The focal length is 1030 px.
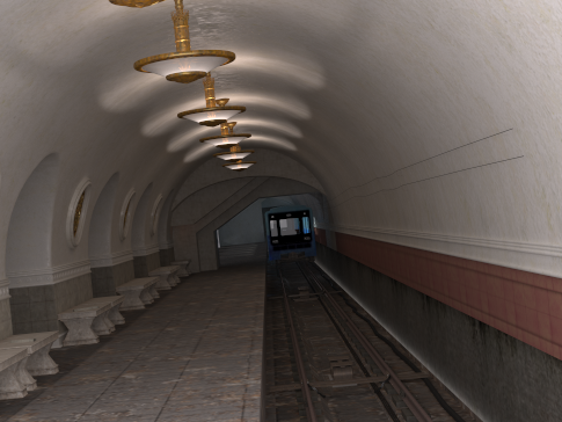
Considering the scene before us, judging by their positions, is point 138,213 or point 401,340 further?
point 138,213

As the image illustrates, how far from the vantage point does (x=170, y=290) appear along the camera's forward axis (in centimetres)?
2704

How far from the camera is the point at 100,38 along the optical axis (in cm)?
1123

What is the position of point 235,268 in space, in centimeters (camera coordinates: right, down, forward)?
(-159, 202, 3603)

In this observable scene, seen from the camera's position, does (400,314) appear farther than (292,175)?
No

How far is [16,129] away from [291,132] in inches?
545

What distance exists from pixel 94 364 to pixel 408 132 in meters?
4.97

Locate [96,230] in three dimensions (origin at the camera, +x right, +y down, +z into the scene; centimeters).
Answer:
(-389, 40, 2151)

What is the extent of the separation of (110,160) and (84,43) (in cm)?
768

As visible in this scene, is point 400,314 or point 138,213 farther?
point 138,213

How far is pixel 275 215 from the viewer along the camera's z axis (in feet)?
154

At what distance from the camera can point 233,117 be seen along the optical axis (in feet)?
77.1

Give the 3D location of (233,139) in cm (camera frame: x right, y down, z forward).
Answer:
(-91, -135, 1948)

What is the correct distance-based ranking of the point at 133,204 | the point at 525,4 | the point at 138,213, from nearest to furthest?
the point at 525,4
the point at 133,204
the point at 138,213

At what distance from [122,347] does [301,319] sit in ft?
43.3

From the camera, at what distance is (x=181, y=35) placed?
10.0 m

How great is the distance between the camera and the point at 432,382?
50.8 ft

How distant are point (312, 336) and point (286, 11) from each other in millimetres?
13507

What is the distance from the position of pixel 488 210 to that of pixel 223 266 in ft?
95.1

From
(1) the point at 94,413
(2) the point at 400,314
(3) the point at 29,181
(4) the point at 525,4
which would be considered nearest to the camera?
(4) the point at 525,4

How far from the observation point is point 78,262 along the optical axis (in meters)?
17.7

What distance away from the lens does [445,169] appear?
39.3ft

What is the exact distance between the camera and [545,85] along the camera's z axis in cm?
709
